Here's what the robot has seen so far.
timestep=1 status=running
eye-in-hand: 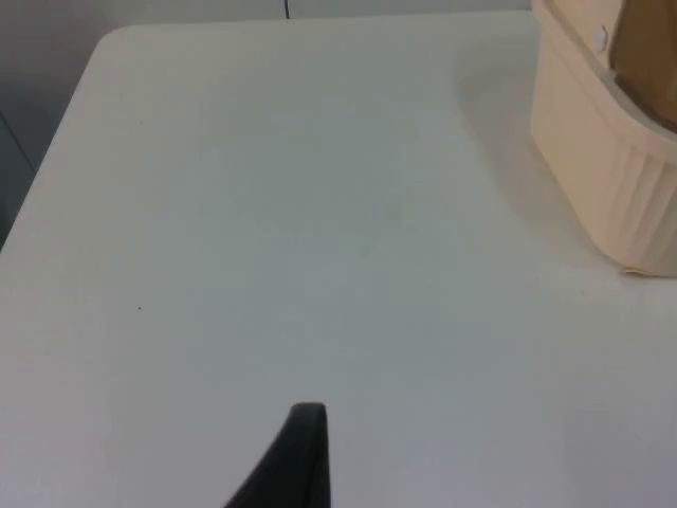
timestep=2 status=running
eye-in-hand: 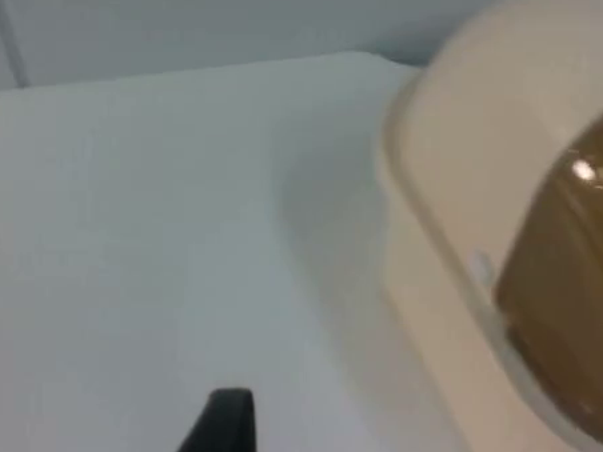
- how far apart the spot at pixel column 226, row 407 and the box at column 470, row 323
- Roughly 31.5cm
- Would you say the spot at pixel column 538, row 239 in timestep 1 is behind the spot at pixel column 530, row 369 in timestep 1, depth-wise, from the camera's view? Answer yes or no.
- Yes
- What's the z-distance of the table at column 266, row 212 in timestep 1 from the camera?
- Roughly 53.5cm
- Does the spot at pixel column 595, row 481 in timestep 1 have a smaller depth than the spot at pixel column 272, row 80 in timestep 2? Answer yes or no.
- Yes
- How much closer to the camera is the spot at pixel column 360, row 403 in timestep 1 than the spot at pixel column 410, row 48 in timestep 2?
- 27.5cm
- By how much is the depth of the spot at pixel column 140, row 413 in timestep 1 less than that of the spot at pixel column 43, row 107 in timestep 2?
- 21.0cm
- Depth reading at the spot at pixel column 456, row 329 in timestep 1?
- Roughly 44.6cm
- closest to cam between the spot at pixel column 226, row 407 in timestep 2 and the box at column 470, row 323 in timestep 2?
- The spot at pixel column 226, row 407 in timestep 2
